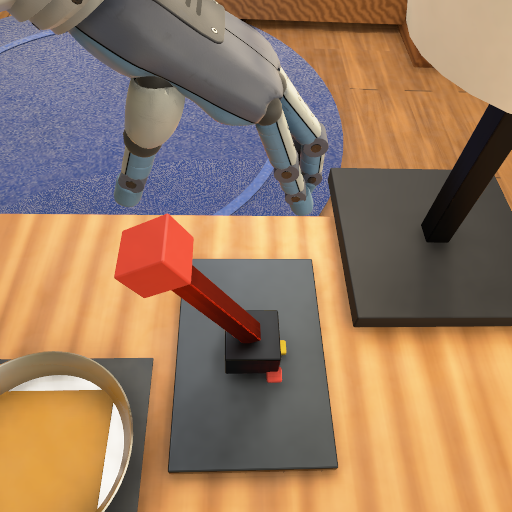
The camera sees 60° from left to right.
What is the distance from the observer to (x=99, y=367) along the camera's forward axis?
434 millimetres

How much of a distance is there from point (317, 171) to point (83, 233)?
413 mm

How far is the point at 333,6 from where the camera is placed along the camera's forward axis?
2.221 metres

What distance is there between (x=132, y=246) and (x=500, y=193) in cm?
52.9

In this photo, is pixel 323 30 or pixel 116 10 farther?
pixel 323 30

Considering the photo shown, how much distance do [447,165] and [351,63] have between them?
30.02 inches

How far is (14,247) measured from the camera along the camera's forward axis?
21.76 inches

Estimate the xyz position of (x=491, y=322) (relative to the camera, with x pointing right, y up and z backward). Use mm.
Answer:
(274, -77, -512)

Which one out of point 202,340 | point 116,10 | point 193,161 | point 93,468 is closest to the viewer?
point 116,10

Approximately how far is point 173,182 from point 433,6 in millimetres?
1393

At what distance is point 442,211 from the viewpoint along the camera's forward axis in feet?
1.690

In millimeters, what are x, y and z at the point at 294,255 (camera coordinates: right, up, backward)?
(50, 1, -568)

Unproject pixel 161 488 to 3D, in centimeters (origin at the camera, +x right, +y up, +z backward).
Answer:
(-8.7, -21.5, -40.7)

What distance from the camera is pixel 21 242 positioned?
0.558 meters

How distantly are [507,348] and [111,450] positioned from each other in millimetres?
443

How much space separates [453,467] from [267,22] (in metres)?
2.410

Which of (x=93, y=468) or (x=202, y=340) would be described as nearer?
(x=93, y=468)

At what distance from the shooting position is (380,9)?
224.0 cm

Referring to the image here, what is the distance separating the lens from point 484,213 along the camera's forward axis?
0.593 meters

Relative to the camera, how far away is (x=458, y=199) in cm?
49.2

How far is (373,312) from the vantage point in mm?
497

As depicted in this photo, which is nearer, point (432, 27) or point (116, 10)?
point (116, 10)

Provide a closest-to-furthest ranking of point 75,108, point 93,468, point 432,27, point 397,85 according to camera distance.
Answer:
1. point 432,27
2. point 93,468
3. point 75,108
4. point 397,85
